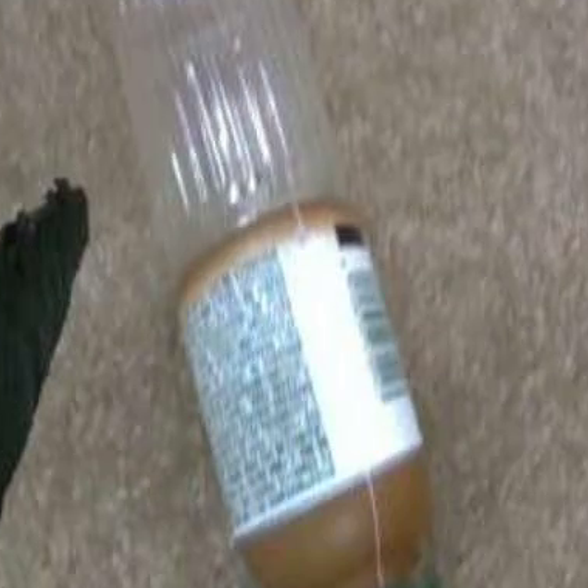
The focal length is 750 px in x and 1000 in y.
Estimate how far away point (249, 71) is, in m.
0.194
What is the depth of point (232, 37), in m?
0.196
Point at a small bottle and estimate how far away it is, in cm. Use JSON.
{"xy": [287, 333], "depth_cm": 17.7}
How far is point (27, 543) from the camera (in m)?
0.188
